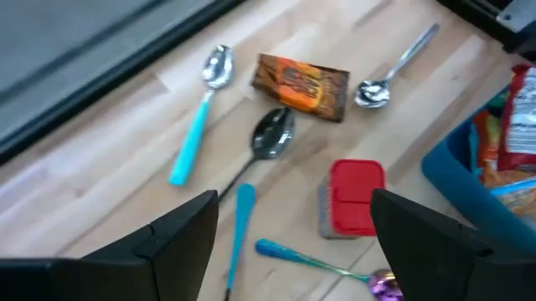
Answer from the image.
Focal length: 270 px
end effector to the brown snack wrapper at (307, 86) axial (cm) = 25.7
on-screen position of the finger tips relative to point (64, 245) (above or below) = above
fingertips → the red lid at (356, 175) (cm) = 14.3
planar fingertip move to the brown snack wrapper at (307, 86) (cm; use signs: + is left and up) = -3.6, 1.7
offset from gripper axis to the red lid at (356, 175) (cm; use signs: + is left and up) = -6.5, -4.4
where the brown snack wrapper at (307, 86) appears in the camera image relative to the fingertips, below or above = above
